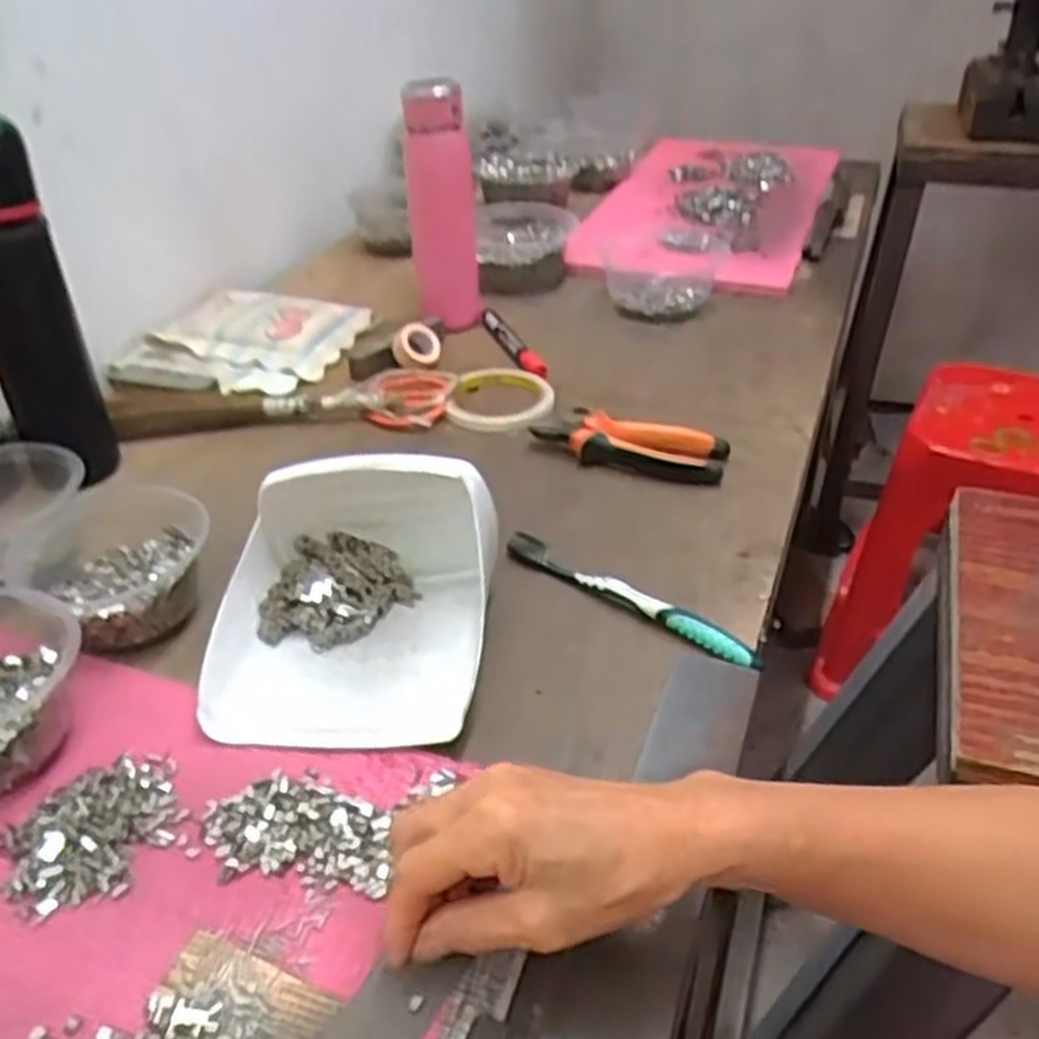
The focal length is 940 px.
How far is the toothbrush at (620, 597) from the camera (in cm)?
58.9
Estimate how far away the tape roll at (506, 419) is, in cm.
81.3
